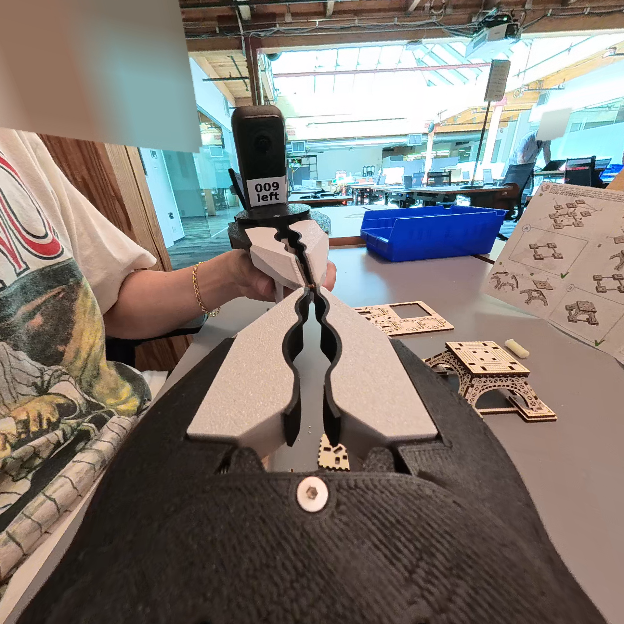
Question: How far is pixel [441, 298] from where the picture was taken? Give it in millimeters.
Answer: 439

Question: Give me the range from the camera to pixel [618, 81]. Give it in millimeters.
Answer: 4193

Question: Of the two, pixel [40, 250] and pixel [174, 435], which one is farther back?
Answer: pixel [40, 250]

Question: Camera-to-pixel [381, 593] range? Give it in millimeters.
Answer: 39

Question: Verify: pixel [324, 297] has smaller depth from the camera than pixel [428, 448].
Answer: no

